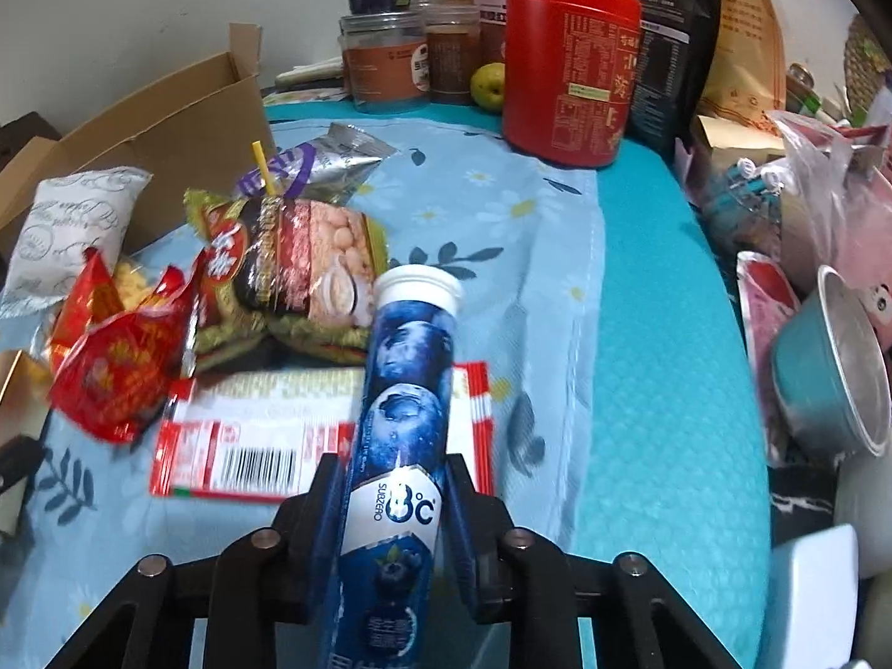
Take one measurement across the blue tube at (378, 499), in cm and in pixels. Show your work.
Actual size ≈ 2.6 cm
Edges: (342, 494), (441, 508)
Size in the image = √((441 - 342)² + (508 - 494)²) = 100 px
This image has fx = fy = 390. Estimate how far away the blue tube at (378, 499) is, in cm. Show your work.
Distance from the camera = focal length · actual size / size in the image = 390 · 2.6 / 100 = 10.1 cm
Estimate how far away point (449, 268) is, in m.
0.184
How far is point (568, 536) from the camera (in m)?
0.104
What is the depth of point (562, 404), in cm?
12.7
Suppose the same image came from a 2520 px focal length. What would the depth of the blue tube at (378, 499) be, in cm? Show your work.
Distance from the camera = focal length · actual size / size in the image = 2520 · 2.6 / 100 = 65.5 cm
